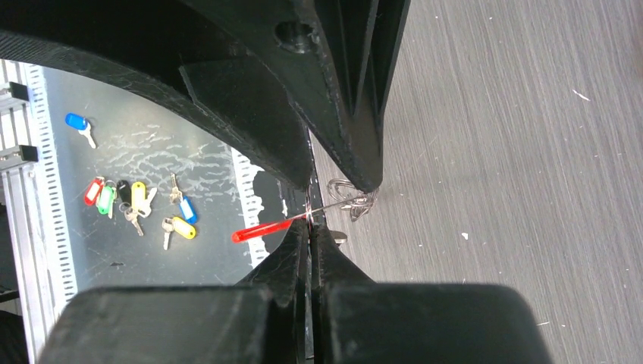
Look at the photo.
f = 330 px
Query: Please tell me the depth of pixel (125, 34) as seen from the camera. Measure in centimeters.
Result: The photo places pixel (125, 34) at a depth of 8.3cm.
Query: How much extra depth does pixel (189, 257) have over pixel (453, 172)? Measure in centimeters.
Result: The depth gap between pixel (453, 172) and the farther pixel (189, 257) is 7.2cm.
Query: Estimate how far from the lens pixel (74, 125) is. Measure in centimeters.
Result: Measured from the camera, pixel (74, 125) is 56.9cm away.
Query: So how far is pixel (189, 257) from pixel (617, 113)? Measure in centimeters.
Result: The straight-line distance between pixel (189, 257) and pixel (617, 113) is 64.9cm.
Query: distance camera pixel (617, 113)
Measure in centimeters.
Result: The photo places pixel (617, 113) at a depth of 42.6cm.
